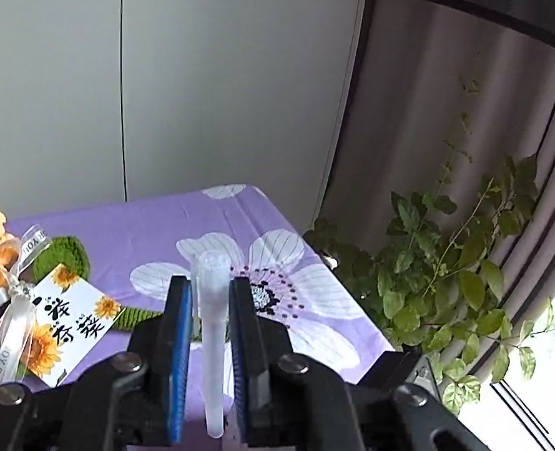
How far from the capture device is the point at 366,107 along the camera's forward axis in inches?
37.27

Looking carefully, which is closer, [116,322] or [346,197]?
[116,322]

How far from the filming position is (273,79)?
78.3 cm

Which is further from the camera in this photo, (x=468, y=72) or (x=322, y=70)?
(x=322, y=70)

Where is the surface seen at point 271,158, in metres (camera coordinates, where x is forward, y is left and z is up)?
(0.919, 0.012, 0.160)

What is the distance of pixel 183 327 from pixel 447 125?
80.2 centimetres

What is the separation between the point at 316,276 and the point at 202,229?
0.165m

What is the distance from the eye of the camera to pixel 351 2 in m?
0.759

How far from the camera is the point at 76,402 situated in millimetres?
62

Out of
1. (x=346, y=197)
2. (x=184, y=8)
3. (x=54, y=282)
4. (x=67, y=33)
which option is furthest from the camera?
(x=346, y=197)

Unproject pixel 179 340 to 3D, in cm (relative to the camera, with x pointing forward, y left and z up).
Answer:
(9.1, 2.4, -2.9)

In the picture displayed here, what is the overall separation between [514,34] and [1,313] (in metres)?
0.884

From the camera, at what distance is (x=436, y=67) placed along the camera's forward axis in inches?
28.91

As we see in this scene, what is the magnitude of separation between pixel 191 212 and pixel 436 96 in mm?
584

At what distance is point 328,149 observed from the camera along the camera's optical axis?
3.290 ft

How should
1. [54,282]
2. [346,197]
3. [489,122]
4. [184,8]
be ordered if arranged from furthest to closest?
[346,197], [489,122], [184,8], [54,282]

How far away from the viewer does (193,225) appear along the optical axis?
52.0 cm

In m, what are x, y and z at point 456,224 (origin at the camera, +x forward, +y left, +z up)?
(0.715, -0.361, -0.004)

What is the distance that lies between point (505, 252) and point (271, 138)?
589mm

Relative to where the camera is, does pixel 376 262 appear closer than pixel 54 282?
No

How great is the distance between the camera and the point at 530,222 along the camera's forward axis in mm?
643

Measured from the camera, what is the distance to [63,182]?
2.166 ft

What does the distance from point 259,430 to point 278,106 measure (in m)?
0.818
